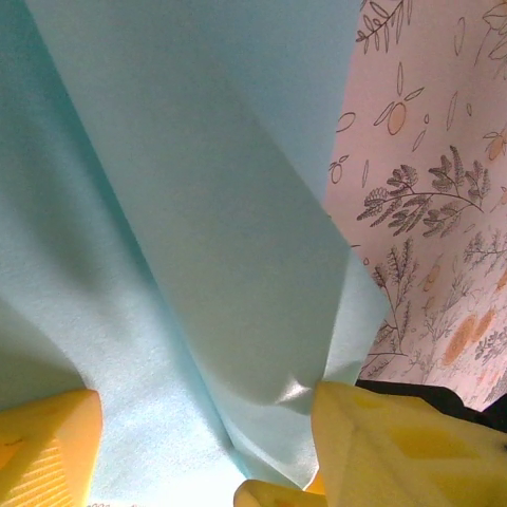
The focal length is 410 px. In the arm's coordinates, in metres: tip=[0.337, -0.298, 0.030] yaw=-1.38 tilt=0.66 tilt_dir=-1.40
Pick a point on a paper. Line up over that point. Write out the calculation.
Paper: pixel (171, 211)
Spot straight below the gripper: (168, 370)
Offset right in the picture ~ -0.001 m
Offset up in the picture ~ 0.045 m
Picture right, in the arm's axes = (cos(yaw), sin(yaw)) = (cos(-1.38), sin(-1.38)) = (0.190, -0.982)
Picture up, in the arm's axes = (-sin(yaw), cos(yaw)) = (0.982, 0.190)
Move = offset right * picture right + offset up * picture up = -0.001 * (0.190, -0.982) + 0.045 * (0.982, 0.190) = (0.044, 0.010) m
New position = tip + move = (0.337, -0.298) + (0.044, 0.010) = (0.381, -0.288) m
Length of the move = sqrt(0.044**2 + 0.010**2) = 0.045 m
Lined up already (within 0.02 m)? 0.045 >= 0.02, so no
